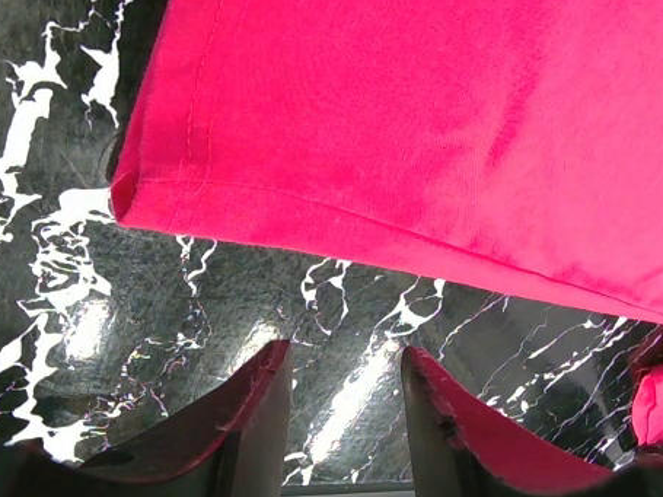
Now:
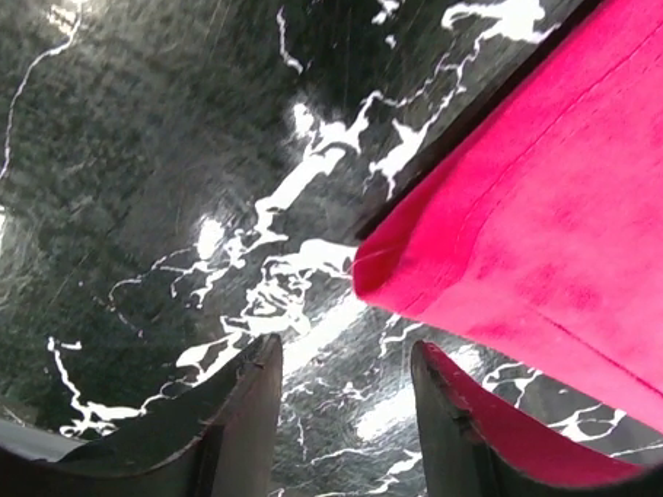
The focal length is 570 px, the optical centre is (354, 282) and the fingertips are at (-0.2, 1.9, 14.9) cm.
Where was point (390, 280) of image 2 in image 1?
[138, 195]
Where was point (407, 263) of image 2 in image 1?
[146, 174]
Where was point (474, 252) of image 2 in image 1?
[211, 153]
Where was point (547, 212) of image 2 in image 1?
[263, 98]
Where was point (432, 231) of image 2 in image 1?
[158, 139]
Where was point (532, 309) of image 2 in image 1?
[299, 198]
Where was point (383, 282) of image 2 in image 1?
[133, 199]
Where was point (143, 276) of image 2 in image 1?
out of view
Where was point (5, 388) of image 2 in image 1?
out of view
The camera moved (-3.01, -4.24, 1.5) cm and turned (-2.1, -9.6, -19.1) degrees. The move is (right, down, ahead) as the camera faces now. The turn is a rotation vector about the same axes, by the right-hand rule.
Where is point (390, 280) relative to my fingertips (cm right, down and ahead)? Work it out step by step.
Same point in image 1: (138, 195)
Lens distortion: small
With the camera's turn undone = (138, 195) rotated by (2.1, 9.6, 19.1) degrees = (280, 130)
Shift in y = 130 - 280 = -150 px
Pixels from centre = 130 - 282 = -152 px
Depth = (focal length · move down - pixels from centre · move ahead) / shift = (570 · (-4.24) - (-152) · 1.5) / (-150) = (-2416.8 - (-228)) / (-150) = -2188.8 / (-150) = 14.6 cm
Right of the camera = (x - centre x) · depth / focal length = (390 - 354) · 14.6 / 570 = 0.9 cm
Down from the camera = (y - centre y) · depth / focal length = (280 - 282) · 14.6 / 570 = -0.1 cm
Offset = (right, down, depth) - fingertips = (0.9, -0.1, 14.6) - (-0.2, 1.9, 14.9) = (1.1, -2.0, -0.3) cm
Between the fingers? maybe
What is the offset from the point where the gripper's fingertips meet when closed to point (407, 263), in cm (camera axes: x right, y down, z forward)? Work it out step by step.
Same point in image 1: (146, 174)
Lens distortion: small
With the camera's turn undone = (146, 174) rotated by (2.1, 9.6, 19.1) degrees = (294, 112)
Shift in y = 112 - 263 = -151 px
Pixels from centre = 112 - 282 = -170 px
Depth = (focal length · move down - pixels from centre · move ahead) / shift = (570 · (-4.24) - (-170) · 1.5) / (-151) = (-2416.8 - (-255)) / (-151) = -2161.8 / (-151) = 14.3 cm
Right of the camera = (x - centre x) · depth / focal length = (407 - 354) · 14.3 / 570 = 1.3 cm
Down from the camera = (y - centre y) · depth / focal length = (263 - 282) · 14.3 / 570 = -0.5 cm
Offset = (right, down, depth) - fingertips = (1.3, -0.5, 14.3) - (-0.2, 1.9, 14.9) = (1.5, -2.4, -0.6) cm
Between the fingers? no
